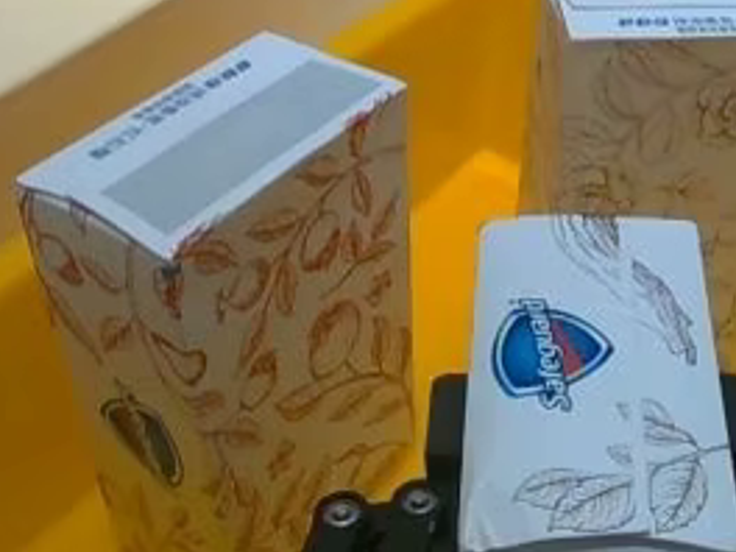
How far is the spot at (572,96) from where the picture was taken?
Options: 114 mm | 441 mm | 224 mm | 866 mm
224 mm
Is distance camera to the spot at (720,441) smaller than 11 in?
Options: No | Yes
Yes
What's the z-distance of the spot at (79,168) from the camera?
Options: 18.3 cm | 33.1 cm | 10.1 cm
18.3 cm
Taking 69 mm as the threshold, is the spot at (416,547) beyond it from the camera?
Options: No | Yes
Yes
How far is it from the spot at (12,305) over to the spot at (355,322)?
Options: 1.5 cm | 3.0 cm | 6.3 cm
6.3 cm
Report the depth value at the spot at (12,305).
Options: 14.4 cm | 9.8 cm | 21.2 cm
21.2 cm
